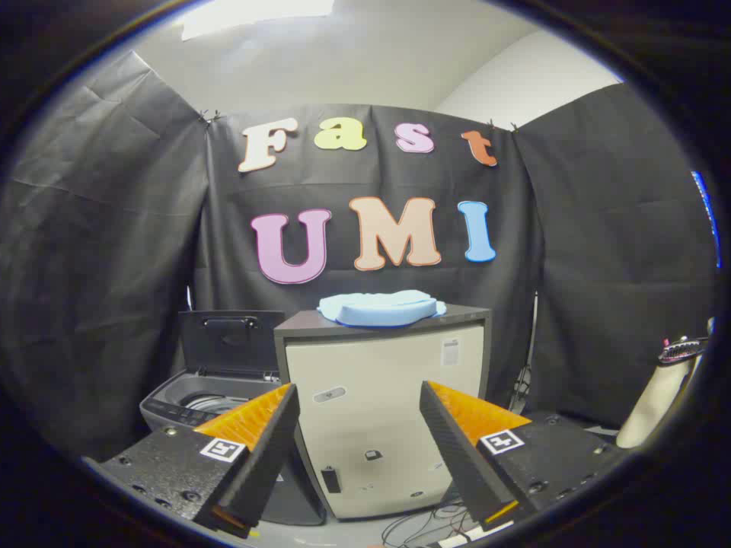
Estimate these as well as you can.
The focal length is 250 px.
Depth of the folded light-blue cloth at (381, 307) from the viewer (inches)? The folded light-blue cloth at (381, 307) sits about 14.5 in away.
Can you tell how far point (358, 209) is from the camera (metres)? 0.864 m or so.
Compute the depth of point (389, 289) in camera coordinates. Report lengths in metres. It's 0.871 m away.
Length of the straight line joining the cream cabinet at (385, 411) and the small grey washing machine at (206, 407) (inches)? ~19.7 in
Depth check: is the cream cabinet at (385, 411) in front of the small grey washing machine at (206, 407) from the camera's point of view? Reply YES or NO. YES
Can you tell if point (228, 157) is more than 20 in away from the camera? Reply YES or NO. YES
